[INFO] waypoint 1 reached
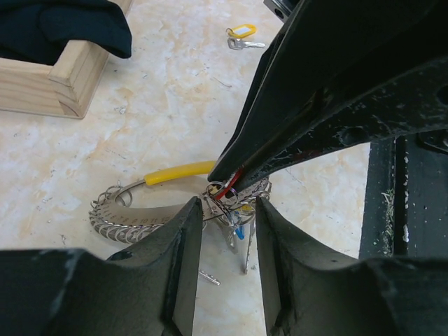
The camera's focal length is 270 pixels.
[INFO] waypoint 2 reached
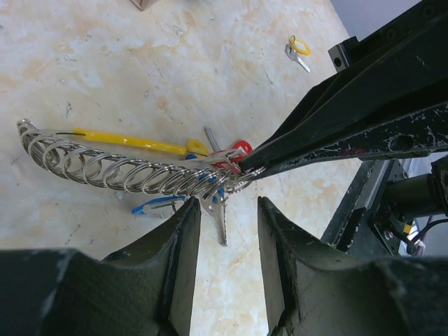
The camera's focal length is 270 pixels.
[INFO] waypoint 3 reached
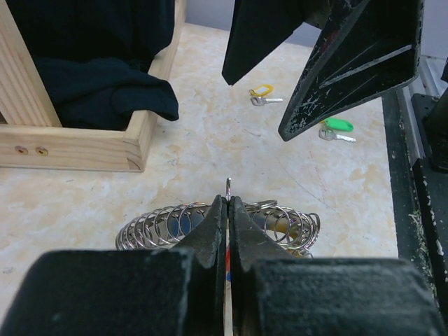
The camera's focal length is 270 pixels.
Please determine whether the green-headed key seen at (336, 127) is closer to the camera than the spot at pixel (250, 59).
No
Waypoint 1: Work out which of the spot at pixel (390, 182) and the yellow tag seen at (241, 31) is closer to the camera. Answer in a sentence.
I'd say the spot at pixel (390, 182).
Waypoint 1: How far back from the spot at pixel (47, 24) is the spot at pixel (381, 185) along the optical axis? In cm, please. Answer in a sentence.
The spot at pixel (381, 185) is farther by 5.9 cm.
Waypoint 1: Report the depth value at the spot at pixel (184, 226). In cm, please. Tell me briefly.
Estimated at 10.0 cm.
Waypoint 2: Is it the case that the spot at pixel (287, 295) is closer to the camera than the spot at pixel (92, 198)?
Yes
